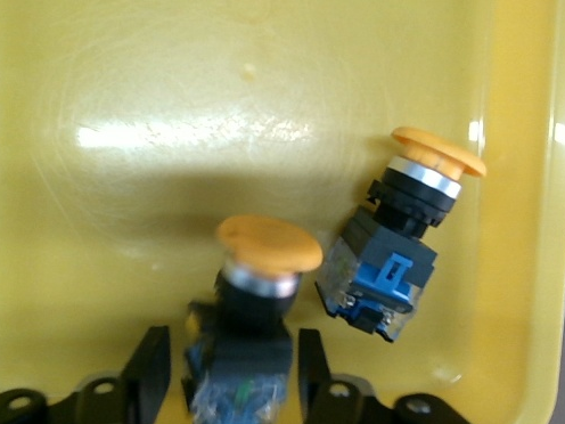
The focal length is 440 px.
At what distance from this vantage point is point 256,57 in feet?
0.607

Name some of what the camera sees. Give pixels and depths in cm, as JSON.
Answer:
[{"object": "orange button", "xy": [245, 318], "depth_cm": 15.5}]

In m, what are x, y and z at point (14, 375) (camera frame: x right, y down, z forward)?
(-0.114, 0.069, 0.184)

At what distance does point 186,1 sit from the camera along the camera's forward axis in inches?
7.02

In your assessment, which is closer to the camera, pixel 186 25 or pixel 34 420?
pixel 34 420

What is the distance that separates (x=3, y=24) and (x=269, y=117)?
0.114 metres

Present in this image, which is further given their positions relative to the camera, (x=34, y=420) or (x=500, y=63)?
(x=500, y=63)

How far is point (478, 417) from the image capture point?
20.1 cm

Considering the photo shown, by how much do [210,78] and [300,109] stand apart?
41 mm

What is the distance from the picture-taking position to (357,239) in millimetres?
177

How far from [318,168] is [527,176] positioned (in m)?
0.089

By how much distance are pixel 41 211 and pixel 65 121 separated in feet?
0.127

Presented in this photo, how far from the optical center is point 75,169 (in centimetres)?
17.9

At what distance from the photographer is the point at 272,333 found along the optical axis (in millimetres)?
158

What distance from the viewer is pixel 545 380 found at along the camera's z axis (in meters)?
0.193

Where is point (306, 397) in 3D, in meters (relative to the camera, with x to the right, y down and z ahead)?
(0.007, 0.052, 0.125)

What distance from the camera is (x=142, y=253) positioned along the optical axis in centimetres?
18.6
